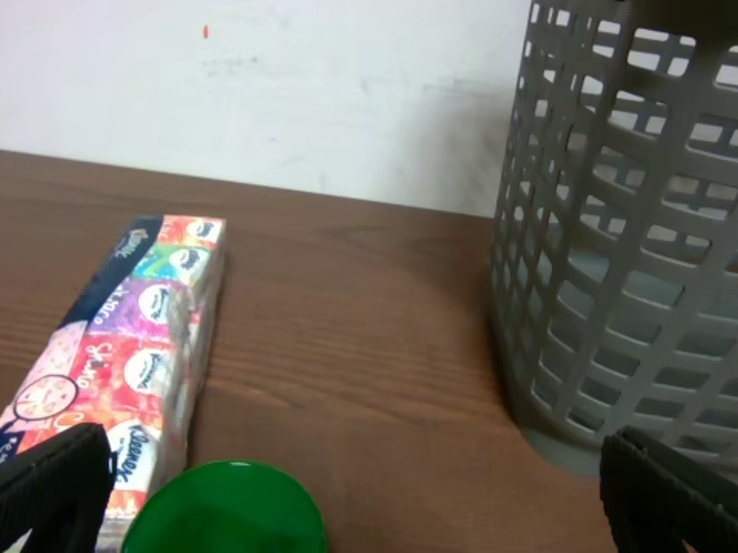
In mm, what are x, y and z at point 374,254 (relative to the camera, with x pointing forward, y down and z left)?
(507, -23, -5)

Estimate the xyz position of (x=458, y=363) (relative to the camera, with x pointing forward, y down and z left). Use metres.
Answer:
(0.383, 0.066, -0.068)

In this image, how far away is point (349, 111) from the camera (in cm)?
56.2

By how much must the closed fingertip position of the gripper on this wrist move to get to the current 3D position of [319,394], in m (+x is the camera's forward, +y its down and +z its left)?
(0.240, 0.045, 0.031)

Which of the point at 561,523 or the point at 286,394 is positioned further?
the point at 286,394

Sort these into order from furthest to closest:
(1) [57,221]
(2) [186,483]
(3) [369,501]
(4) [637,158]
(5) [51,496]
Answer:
(1) [57,221]
(3) [369,501]
(4) [637,158]
(2) [186,483]
(5) [51,496]

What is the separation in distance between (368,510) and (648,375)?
159 mm

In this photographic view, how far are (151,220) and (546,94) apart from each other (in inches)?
11.70

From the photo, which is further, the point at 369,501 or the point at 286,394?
the point at 286,394

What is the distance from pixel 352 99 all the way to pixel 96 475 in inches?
20.53

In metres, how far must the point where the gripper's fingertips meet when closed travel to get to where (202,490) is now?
0.105

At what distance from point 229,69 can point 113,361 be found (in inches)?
15.61

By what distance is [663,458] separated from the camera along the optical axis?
7.9 cm

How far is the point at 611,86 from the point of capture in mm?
203

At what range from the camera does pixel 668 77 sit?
179 mm

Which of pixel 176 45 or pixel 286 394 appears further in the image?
pixel 176 45

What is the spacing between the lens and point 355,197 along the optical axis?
620 millimetres

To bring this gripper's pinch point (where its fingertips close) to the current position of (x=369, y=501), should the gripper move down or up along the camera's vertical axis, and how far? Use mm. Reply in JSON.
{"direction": "down", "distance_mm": 90}

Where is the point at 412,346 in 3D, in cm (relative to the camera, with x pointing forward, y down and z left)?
(39.3, 5.5, -3.4)

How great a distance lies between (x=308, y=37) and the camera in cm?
52.2

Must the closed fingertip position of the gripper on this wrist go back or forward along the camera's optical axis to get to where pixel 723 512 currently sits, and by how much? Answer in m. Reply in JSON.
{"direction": "back", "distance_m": 0.030}

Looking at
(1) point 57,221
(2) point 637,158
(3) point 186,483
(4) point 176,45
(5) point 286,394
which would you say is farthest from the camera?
(4) point 176,45

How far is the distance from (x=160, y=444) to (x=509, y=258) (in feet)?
0.812

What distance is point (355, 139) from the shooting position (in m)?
0.580

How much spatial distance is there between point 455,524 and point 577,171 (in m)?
0.193

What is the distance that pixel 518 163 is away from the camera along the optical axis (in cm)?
33.5

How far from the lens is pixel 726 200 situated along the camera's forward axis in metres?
0.191
